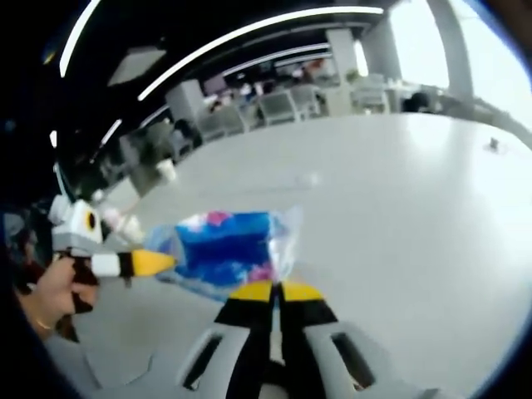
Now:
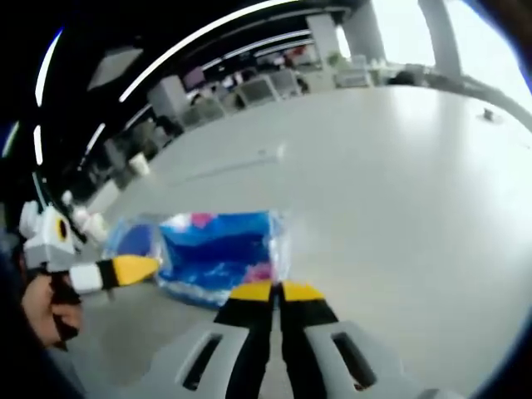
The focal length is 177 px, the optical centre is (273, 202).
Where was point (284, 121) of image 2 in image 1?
[313, 148]
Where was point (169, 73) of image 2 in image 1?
[189, 77]
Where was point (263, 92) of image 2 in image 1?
[283, 107]
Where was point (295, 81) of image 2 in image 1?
[314, 97]
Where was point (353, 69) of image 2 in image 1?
[370, 87]
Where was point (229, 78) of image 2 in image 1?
[247, 86]
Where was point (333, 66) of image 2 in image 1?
[351, 83]
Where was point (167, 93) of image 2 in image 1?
[186, 97]
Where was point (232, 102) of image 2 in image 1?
[252, 114]
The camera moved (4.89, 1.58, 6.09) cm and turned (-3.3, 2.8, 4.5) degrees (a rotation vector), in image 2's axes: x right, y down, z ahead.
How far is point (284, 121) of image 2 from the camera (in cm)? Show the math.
Same point in image 1: (313, 148)
Lens distortion: too large to triangulate
Estimated depth ≈ 42.2 cm
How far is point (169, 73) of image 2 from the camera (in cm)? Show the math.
Same point in image 1: (189, 77)
Lens distortion: too large to triangulate
Estimated depth ≈ 329.3 cm
